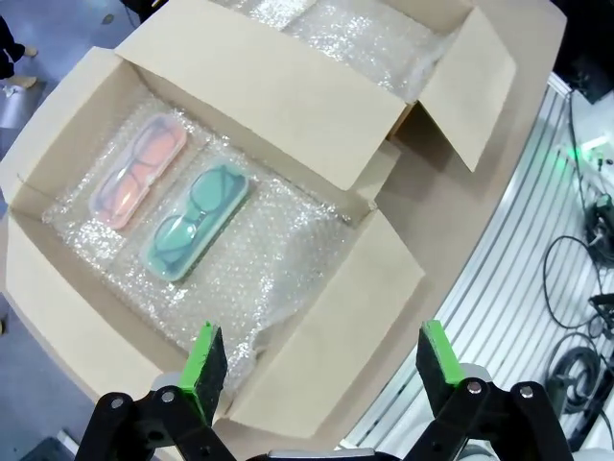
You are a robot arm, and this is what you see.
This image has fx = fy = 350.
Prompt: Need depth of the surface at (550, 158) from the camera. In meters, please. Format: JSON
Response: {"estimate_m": 0.647}

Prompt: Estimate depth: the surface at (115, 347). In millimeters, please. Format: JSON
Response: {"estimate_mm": 296}

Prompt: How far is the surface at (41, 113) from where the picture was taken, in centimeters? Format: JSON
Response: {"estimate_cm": 33.6}

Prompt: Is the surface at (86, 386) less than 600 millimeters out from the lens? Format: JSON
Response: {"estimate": true}

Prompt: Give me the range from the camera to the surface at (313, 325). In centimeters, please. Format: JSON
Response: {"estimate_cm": 31.2}

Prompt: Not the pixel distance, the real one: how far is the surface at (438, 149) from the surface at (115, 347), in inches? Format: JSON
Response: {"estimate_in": 18.6}

